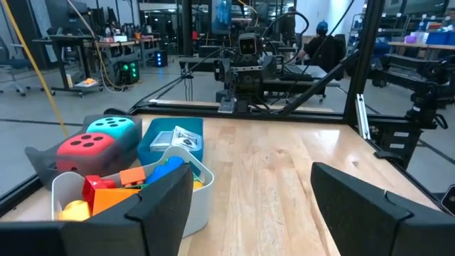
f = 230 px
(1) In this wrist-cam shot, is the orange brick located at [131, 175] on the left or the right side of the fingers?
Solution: left
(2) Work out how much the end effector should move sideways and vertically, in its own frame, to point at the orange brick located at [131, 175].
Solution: 15.3 centimeters left, then 12.0 centimeters down
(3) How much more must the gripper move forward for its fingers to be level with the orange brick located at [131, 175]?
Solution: about 19.4 centimeters
